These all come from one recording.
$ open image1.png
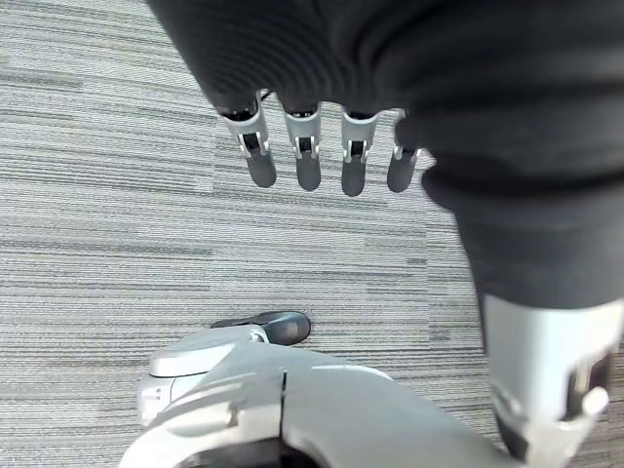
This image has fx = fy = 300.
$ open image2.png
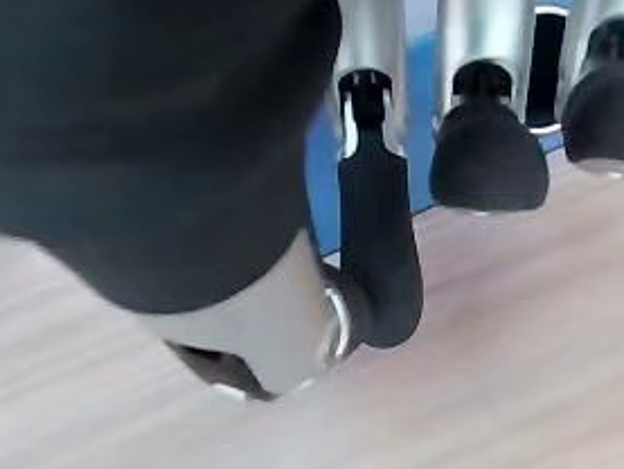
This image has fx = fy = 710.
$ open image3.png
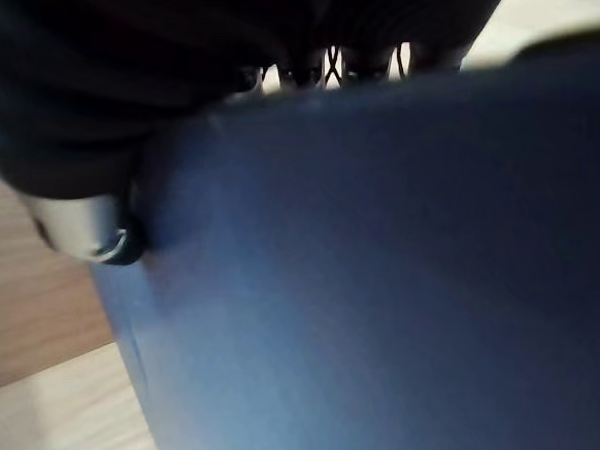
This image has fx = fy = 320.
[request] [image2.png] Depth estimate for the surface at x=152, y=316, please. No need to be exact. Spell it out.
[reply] Eight centimetres
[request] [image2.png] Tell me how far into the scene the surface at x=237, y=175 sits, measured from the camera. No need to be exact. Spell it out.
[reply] Seven centimetres
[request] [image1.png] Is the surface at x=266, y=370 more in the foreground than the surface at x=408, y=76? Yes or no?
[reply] No
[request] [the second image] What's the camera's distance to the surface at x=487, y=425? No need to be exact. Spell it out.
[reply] Twelve centimetres
